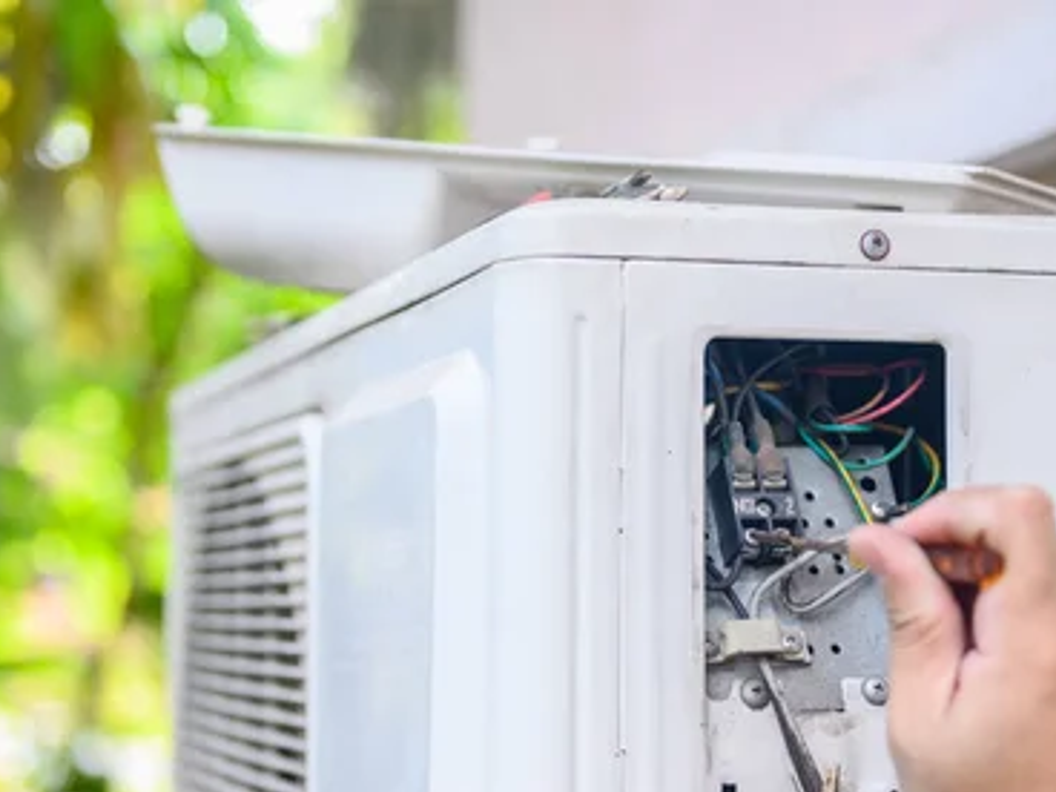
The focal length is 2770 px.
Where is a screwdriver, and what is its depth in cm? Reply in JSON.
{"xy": [939, 555], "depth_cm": 91.7}
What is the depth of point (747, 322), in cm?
97.4
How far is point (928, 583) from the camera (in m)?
0.91
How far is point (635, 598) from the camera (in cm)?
96.2
